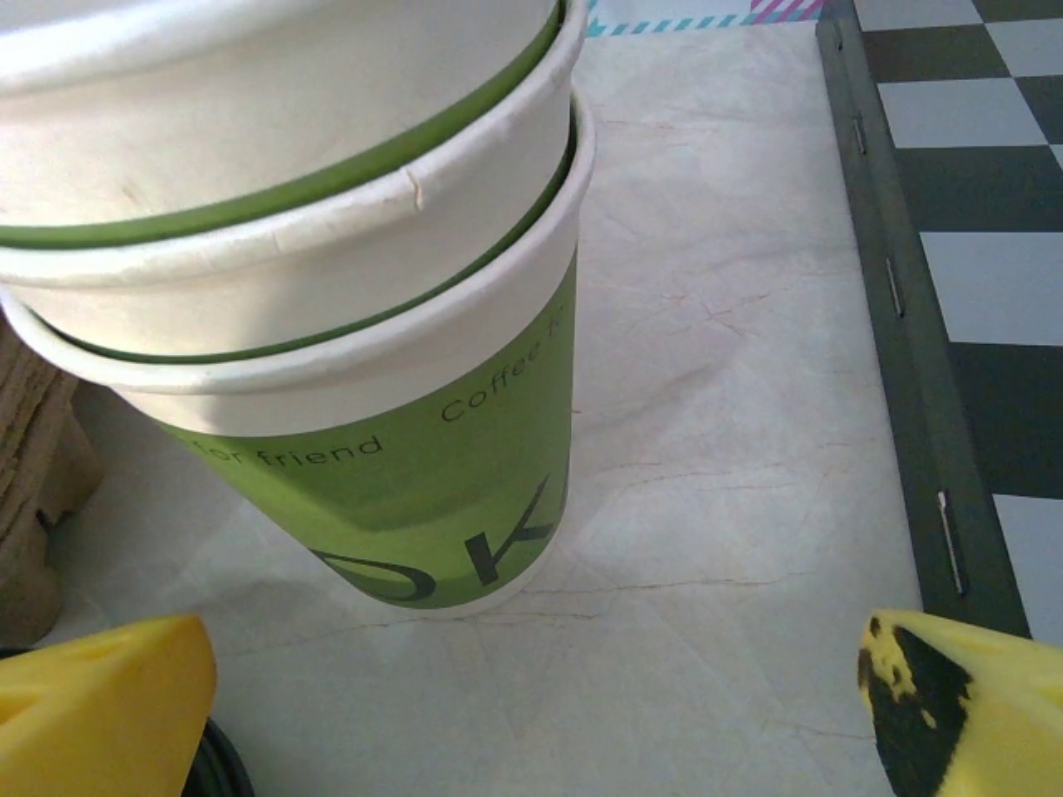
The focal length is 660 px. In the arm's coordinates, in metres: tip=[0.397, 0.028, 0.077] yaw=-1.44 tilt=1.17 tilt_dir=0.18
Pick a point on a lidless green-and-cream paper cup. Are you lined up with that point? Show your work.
Lidless green-and-cream paper cup: at (404, 444)
Where the gripper would land, going straight down: (566, 755)
Error right in the image ≈ -0.015 m
Error up in the image ≈ 0.021 m
Image right, in the arm's axes = (cos(yaw), sin(yaw)) = (cos(-1.44), sin(-1.44)) = (0.130, -0.991)
Image up, in the arm's axes = (-sin(yaw), cos(yaw)) = (0.991, 0.130)
Move = error right * image right + error up * image up = -0.015 * (0.130, -0.991) + 0.021 * (0.991, 0.130) = (0.019, 0.018) m
New position = tip + move = (0.397, 0.028) + (0.019, 0.018) = (0.416, 0.046) m
Distance to move = sqrt(0.019^2 + 0.018^2) = 0.026 m
Lined up (within 0.02 m)? 0.026 >= 0.02, so no
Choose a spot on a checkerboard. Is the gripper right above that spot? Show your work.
Checkerboard: at (965, 70)
Where the gripper would land, going straight down: (566, 755)
Error right in the image ≈ 0.145 m
Error up in the image ≈ 0.190 m
Image right, in the arm's axes = (cos(yaw), sin(yaw)) = (cos(-1.44), sin(-1.44)) = (0.130, -0.991)
Image up, in the arm's axes = (-sin(yaw), cos(yaw)) = (0.991, 0.130)
Move = error right * image right + error up * image up = 0.145 * (0.130, -0.991) + 0.190 * (0.991, 0.130) = (0.207, -0.119) m
New position = tip + move = (0.397, 0.028) + (0.207, -0.119) = (0.604, -0.091) m
Distance to move = sqrt(0.207^2 + (-0.119)^2) = 0.239 m
Lined up (within 0.02 m)? 0.239 >= 0.02, so no
